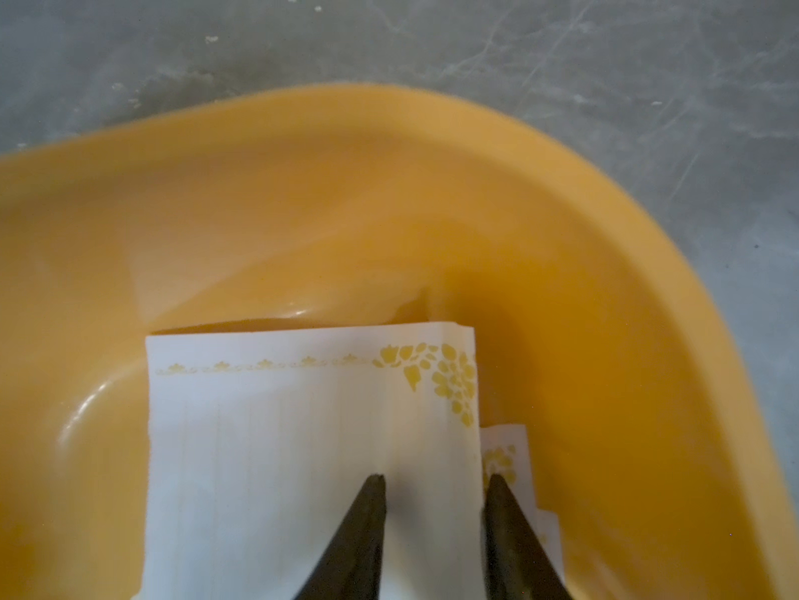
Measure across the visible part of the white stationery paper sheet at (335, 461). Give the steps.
Real size: about 10.0 cm
Edge pixels: (150, 461), (481, 461)
Size in the image = 481 - 150 = 331 px
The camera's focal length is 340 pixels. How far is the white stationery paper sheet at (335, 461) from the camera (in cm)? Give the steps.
Depth = focal length * real size / size in the image = 340 * 10.0 / 331 = 10.3 cm
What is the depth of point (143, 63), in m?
0.112
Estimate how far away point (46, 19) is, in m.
0.112
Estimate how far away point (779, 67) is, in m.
0.118
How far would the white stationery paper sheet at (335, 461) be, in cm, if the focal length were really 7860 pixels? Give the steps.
Depth = focal length * real size / size in the image = 7860 * 10.0 / 331 = 237.5 cm
